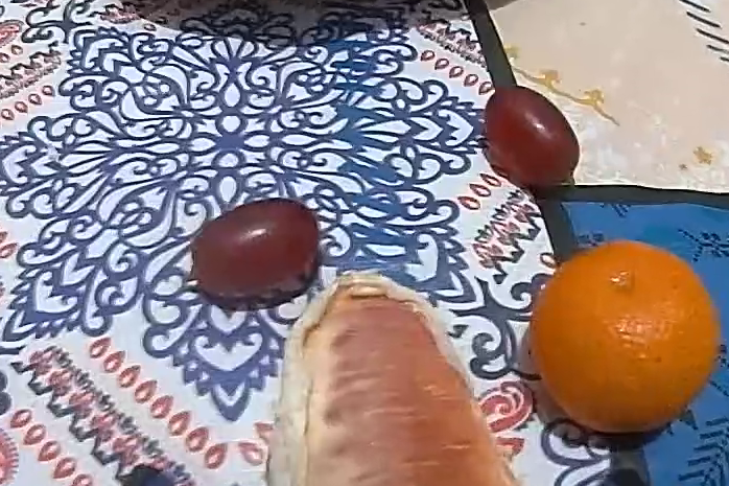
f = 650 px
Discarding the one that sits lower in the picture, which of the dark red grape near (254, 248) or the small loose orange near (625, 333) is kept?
The dark red grape
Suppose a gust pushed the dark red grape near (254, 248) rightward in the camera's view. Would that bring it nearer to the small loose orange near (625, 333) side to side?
Yes
